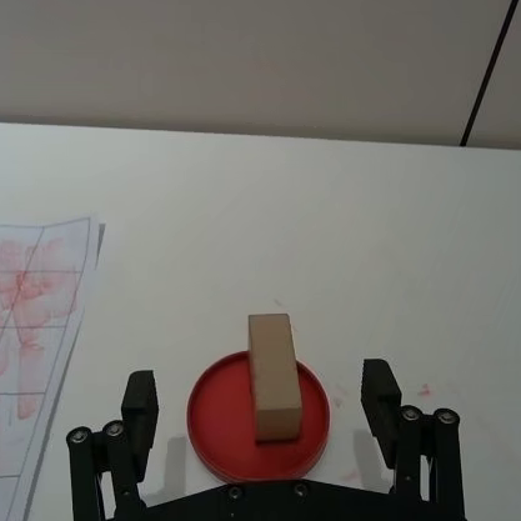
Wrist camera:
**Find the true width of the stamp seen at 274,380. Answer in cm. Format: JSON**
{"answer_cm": 2}

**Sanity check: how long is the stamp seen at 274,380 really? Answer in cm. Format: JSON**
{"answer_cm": 6}

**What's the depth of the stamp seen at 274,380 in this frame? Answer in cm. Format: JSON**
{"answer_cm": 21}

